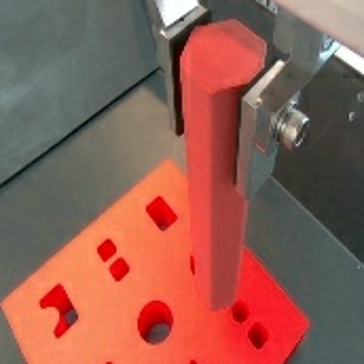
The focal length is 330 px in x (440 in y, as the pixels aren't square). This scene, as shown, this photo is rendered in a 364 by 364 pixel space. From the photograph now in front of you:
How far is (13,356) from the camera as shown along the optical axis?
1.234ft

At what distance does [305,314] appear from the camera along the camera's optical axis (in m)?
0.382

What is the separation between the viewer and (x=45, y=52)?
49.5 cm

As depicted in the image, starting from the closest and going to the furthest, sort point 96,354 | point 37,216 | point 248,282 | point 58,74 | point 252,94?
point 252,94 < point 96,354 < point 248,282 < point 37,216 < point 58,74

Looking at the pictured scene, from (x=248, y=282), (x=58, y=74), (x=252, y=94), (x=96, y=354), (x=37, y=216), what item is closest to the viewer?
(x=252, y=94)

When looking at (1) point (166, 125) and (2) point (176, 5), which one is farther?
(1) point (166, 125)

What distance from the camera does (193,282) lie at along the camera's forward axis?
35.6 centimetres

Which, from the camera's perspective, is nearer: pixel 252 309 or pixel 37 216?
pixel 252 309

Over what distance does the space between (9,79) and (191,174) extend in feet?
1.393

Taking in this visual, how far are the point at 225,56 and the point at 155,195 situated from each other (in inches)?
11.68

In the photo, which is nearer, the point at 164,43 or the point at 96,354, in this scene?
the point at 164,43

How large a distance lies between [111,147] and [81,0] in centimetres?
16.3

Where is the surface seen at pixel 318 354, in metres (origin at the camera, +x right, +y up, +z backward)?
(0.156, -0.148, -0.359)

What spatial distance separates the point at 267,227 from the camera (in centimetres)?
44.3

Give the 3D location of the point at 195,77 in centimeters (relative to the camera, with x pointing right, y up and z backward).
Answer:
(0.5, 2.8, -11.9)

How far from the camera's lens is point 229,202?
15.5 cm

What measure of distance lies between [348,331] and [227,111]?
0.342m

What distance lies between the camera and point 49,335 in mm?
335

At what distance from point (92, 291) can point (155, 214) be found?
0.354 feet

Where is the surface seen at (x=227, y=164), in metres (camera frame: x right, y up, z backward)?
(0.019, 0.006, -0.138)

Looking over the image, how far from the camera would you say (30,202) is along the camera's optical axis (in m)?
0.478

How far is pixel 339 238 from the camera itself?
0.424 m

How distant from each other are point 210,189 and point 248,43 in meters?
0.048
